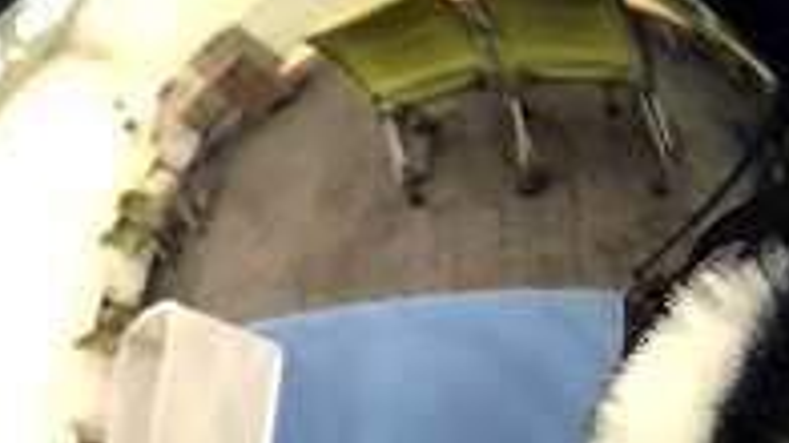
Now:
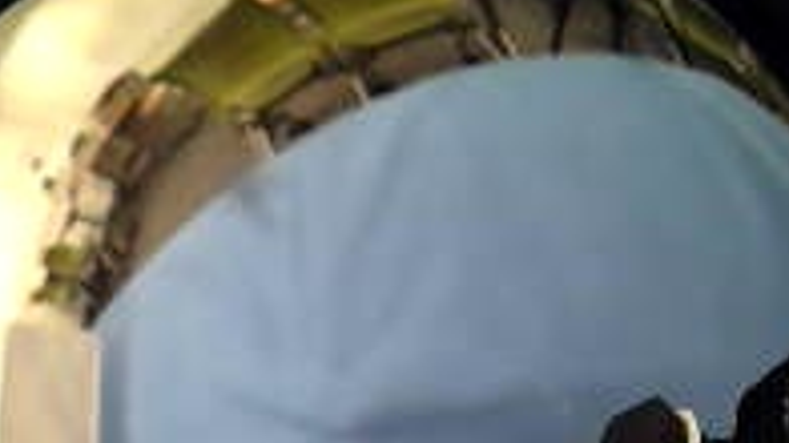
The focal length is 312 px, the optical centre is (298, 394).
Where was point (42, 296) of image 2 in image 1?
[108, 238]
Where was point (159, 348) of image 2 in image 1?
[423, 426]
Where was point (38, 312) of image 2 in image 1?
[103, 255]
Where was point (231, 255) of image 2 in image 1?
[551, 377]
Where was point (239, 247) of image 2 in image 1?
[562, 374]
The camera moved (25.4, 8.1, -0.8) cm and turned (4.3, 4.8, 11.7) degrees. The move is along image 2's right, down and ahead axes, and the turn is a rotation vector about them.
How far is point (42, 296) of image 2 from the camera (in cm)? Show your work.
In image 1: (108, 238)
Lens distortion: too large to triangulate
Depth ≈ 223.1 cm
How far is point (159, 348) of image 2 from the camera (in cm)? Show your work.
In image 1: (423, 426)
Lens distortion: too large to triangulate
Depth ≈ 31.3 cm
